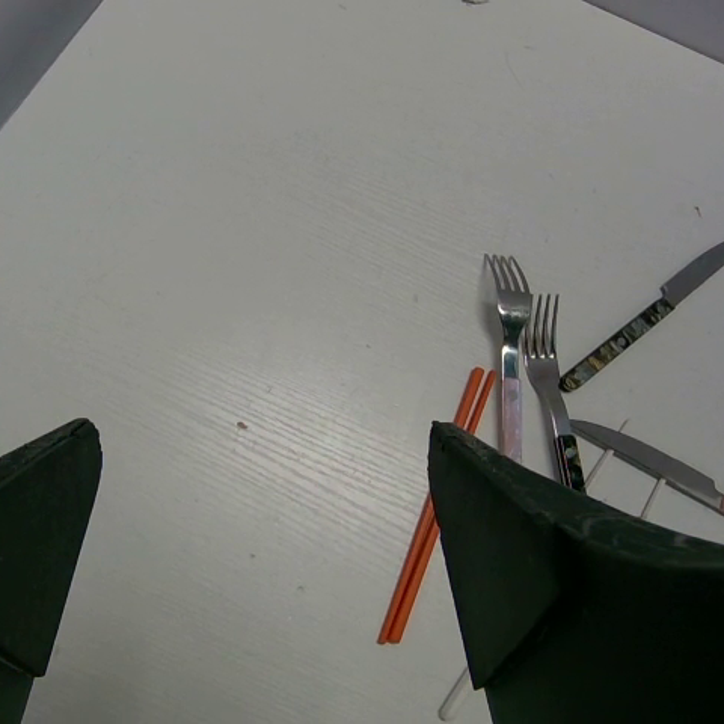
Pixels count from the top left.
> left or right for the dark-handled knife at pixel (664,299)
right
> how far till the fingertips are even with the dark-handled knife at pixel (664,299)
I need it in centimetres.
23.8 cm
